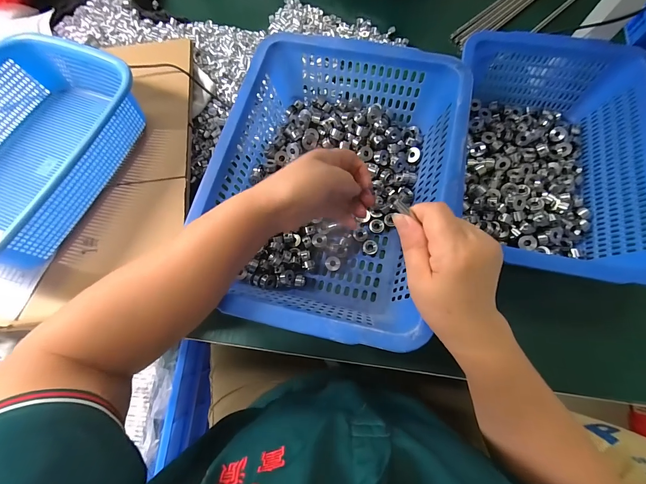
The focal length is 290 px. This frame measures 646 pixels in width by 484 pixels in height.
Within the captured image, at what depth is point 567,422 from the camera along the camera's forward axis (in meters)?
0.251

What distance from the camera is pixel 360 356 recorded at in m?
0.370

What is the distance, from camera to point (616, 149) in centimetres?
37.8

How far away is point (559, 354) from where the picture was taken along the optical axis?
366mm

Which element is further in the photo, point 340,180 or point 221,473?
point 340,180

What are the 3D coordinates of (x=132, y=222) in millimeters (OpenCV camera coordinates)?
(-236, -25, 364)

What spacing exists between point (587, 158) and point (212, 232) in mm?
505

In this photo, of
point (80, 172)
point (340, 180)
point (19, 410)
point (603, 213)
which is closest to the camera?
point (19, 410)

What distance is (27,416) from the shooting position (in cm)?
17.7

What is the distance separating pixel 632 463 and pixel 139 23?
1399 mm

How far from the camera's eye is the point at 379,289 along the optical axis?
38.8 centimetres

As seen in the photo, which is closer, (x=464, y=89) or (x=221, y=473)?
(x=221, y=473)

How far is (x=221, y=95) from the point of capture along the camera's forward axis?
459 mm

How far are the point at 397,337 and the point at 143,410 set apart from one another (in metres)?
0.688

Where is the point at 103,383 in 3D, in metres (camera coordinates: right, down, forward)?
(-0.177, 0.114, 0.237)

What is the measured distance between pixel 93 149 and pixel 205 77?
0.209m

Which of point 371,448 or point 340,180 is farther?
point 340,180

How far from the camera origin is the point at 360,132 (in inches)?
15.58

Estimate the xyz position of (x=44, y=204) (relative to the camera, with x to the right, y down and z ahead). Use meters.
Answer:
(-0.288, -0.038, 0.303)

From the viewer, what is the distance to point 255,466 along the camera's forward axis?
19.1 centimetres

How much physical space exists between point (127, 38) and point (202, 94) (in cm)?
19.5

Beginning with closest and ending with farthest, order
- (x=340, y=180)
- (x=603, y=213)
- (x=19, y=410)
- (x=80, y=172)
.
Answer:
(x=19, y=410), (x=340, y=180), (x=80, y=172), (x=603, y=213)

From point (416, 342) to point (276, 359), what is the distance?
37.5 cm
